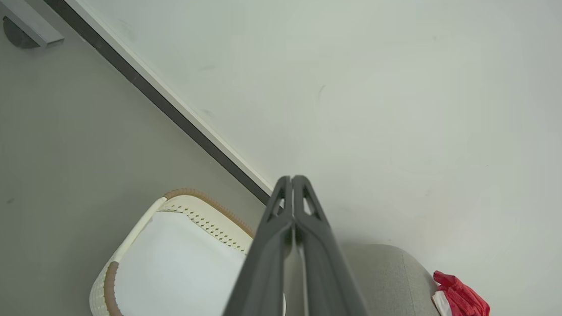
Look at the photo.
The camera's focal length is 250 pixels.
* **larger camera distance the seat located at [392, 284] or point [485, 69]:** seat located at [392, 284]
* **camera range to point [238, 188] (cm):** 77.4
* **depth reading for point [64, 272] (cm):** 37.9
* **less depth (point [176, 111] vs point [230, 233]):** point [230, 233]
* **depth reading for point [407, 314] (cm):** 51.7
* **depth of point [65, 90] (cm):** 51.4
* **Distance (point [230, 233], point [485, 69]) (cm):** 62.8
